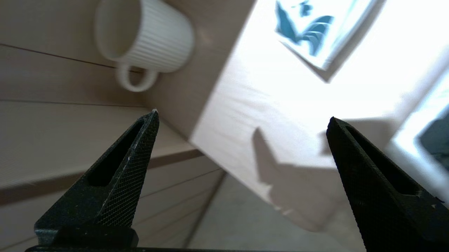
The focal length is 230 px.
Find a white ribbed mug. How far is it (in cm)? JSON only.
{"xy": [144, 30], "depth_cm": 25.0}
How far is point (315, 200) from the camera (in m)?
0.257
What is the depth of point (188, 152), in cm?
31.1
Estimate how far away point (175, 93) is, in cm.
35.2
